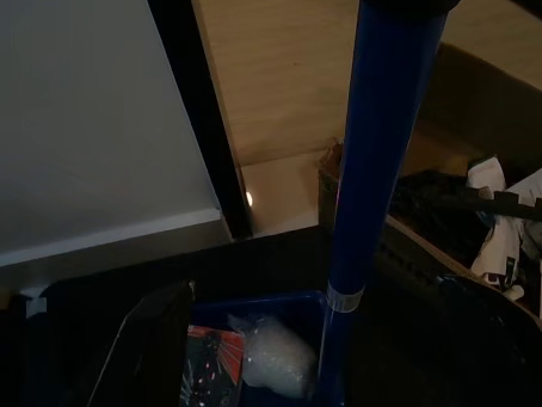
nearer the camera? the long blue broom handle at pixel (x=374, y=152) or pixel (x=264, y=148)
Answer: The long blue broom handle at pixel (x=374, y=152)
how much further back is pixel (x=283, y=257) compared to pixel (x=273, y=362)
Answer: 132 millimetres
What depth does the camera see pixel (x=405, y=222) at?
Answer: 674 millimetres
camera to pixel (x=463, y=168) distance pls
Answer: 755 millimetres
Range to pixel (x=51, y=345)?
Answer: 653 millimetres
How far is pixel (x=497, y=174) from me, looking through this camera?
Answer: 663 millimetres
